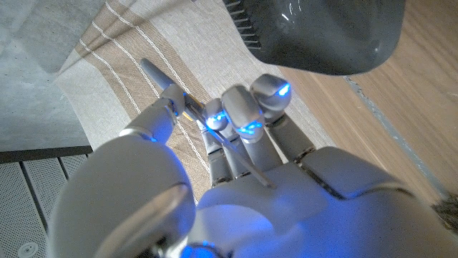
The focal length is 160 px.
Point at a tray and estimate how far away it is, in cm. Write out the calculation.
Pixel: (323, 36)
Edge pixels: (241, 37), (398, 37)
Span in pixels = 398 - 241 = 157 px
Actual span: about 20.5 cm
Distance = focal length * actual span / span in pixels = 160 * 20.5 / 157 = 20.9 cm
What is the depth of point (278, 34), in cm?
28.4
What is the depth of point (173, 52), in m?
0.628
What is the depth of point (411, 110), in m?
0.184
